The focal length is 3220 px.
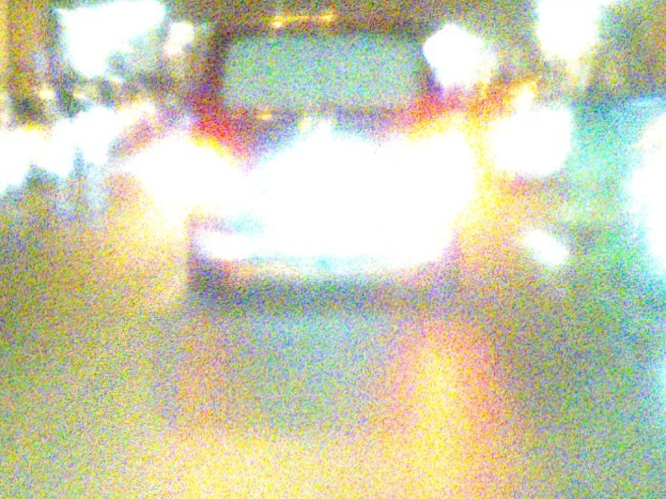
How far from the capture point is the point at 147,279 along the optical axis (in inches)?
928

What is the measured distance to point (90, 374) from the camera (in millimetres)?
16994

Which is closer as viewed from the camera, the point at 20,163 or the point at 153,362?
the point at 153,362

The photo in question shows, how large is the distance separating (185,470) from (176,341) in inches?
229

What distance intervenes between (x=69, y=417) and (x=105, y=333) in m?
5.13

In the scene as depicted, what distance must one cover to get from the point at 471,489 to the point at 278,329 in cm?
822

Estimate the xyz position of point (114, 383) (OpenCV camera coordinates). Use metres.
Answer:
(-1.11, 0.67, 16.41)

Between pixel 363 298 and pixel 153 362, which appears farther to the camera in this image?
pixel 363 298

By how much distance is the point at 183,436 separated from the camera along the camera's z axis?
13910 millimetres

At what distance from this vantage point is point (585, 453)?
13416 millimetres

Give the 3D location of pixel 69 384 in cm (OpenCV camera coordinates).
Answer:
(-137, 69, 1681)

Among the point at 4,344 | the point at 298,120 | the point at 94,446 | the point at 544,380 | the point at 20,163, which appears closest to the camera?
the point at 94,446

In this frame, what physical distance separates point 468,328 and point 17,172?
2087cm

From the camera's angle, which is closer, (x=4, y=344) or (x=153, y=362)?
(x=153, y=362)

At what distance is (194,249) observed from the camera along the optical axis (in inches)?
814

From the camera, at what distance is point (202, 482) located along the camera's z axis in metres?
12.6

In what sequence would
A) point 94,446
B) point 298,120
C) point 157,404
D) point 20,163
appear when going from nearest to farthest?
point 94,446
point 157,404
point 298,120
point 20,163

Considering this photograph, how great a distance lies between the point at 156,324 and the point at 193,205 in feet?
2.60

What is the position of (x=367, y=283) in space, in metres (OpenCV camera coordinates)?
(0.22, 0.22, 20.77)

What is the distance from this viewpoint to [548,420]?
14985 mm

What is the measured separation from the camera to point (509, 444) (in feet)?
45.4

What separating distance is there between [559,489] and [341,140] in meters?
8.50

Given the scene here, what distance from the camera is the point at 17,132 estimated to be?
41257 mm
